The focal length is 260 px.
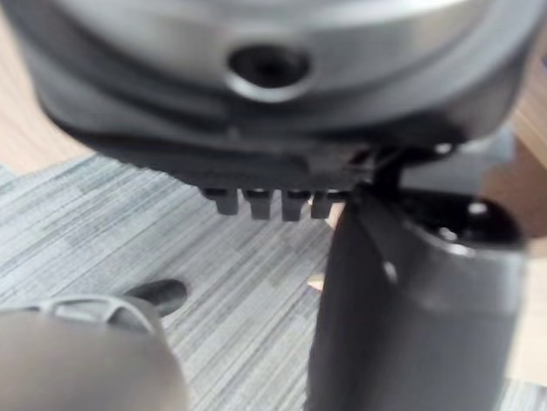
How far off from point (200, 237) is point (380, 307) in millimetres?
568

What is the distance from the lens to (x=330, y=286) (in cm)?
6.0

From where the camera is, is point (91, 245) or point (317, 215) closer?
point (317, 215)

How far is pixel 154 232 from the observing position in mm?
558

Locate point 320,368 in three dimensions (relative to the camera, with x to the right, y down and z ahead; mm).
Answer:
(12, 41, 64)

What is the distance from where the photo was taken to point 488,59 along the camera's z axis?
45mm

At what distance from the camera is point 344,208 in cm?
6.1

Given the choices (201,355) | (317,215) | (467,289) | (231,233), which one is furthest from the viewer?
(231,233)

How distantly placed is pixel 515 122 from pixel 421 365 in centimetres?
34.5

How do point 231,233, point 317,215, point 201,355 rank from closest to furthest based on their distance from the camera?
1. point 317,215
2. point 201,355
3. point 231,233

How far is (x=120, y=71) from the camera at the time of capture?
0.05 meters

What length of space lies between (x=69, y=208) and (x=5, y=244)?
0.376 feet

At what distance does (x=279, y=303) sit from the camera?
1.914ft

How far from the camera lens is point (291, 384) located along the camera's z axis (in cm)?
53.5

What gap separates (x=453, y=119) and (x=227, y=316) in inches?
22.40

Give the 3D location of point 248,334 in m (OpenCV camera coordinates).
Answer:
(-0.053, 0.274, 0.543)

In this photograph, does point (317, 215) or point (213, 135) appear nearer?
point (213, 135)

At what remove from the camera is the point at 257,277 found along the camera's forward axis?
0.59m

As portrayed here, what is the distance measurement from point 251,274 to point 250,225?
0.12 m

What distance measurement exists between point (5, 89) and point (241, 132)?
524 millimetres

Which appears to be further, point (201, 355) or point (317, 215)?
point (201, 355)

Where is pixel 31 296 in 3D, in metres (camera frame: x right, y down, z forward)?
(-0.420, 0.159, 0.457)

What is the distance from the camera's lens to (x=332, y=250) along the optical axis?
62 millimetres
